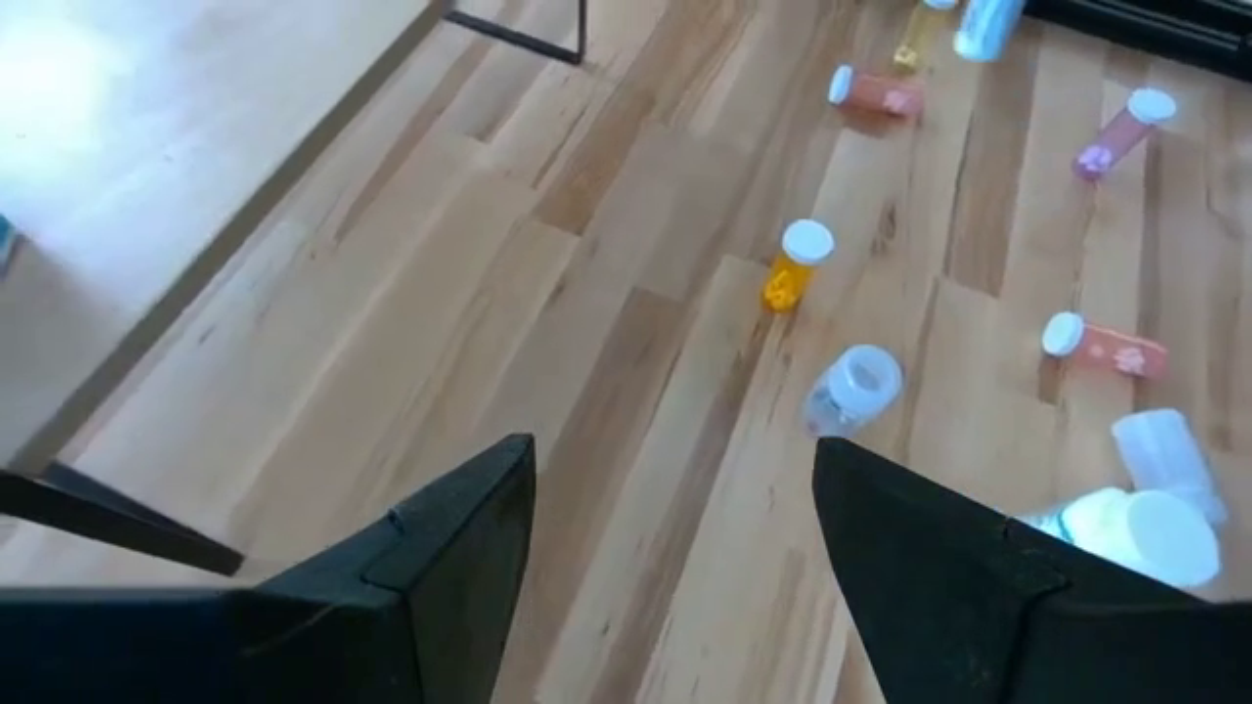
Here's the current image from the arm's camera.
Q: What's the depth to the white cap at (806,235)?
(A) 34.5 cm
(B) 51.8 cm
A: A
Q: What's the depth to the pinkish bottle at (1149,108)?
(A) 41.2 cm
(B) 63.9 cm
(C) 26.6 cm
(D) 99.1 cm
A: A
Q: What's the depth to the white bottle at (853,392)?
(A) 127.5 cm
(B) 31.0 cm
(C) 62.9 cm
A: B
